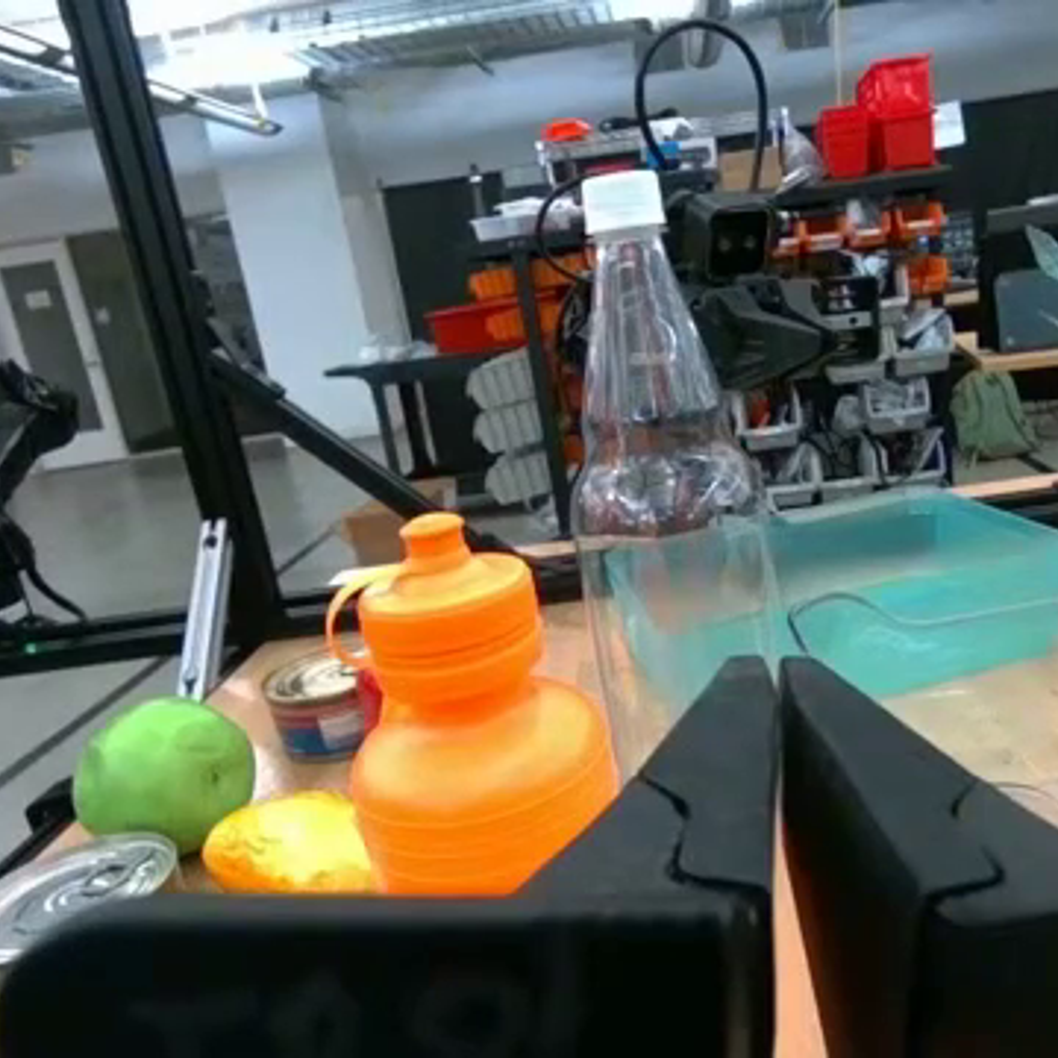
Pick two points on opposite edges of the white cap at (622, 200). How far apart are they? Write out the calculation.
Actual span ≈ 2.9 cm
Edge pixels: (583, 206), (658, 196)
Span in pixels = √((658 - 583)² + (206 - 196)²) = 76 px
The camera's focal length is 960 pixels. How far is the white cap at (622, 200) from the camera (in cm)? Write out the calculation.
Depth = focal length · actual span / span in pixels = 960 · 2.9 / 76 = 36.6 cm
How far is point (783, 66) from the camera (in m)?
4.75
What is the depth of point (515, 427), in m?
2.79
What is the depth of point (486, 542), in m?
0.78
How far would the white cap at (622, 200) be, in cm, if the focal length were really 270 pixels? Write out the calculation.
Depth = focal length · actual span / span in pixels = 270 · 2.9 / 76 = 10.3 cm
